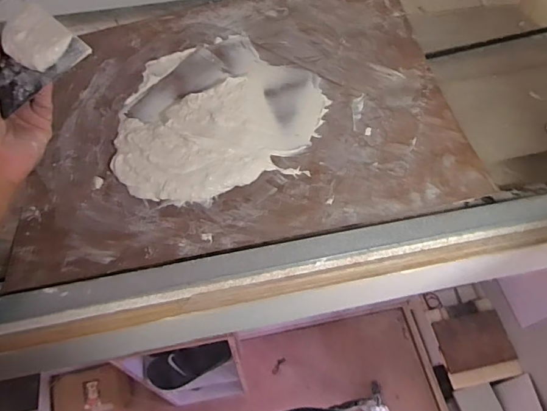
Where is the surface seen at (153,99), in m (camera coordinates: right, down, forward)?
(-0.158, -0.141, 0.575)

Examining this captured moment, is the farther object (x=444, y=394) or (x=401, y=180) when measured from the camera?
(x=444, y=394)

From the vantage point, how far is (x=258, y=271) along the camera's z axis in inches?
16.36

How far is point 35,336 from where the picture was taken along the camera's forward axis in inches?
15.11

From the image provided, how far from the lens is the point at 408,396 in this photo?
6.224 ft

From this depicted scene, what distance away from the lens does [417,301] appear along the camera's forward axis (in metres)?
2.055

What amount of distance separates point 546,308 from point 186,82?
1.704 m

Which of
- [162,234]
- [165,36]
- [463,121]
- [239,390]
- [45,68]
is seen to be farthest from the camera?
[239,390]

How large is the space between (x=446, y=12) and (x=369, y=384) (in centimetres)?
164.5

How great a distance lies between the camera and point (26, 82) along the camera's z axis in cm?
38.1

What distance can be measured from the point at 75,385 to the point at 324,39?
62.58 inches

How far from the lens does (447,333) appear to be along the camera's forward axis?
1.907 meters

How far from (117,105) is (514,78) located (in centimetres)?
53.0

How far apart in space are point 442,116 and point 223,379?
145.5 cm

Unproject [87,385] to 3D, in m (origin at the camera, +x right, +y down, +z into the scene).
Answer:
(-0.706, 0.680, 1.650)

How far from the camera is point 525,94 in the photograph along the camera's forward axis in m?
0.569

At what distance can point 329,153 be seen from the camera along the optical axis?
20.66 inches

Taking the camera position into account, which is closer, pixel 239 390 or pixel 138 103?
pixel 138 103

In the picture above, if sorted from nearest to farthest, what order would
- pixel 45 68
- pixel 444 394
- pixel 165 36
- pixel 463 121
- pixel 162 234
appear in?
pixel 45 68, pixel 162 234, pixel 463 121, pixel 165 36, pixel 444 394

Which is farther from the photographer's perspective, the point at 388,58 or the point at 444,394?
the point at 444,394

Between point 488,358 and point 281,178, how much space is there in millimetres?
1794

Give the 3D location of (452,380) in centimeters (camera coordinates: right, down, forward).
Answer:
(76.6, 74.8, 185.9)

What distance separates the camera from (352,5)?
24.22 inches
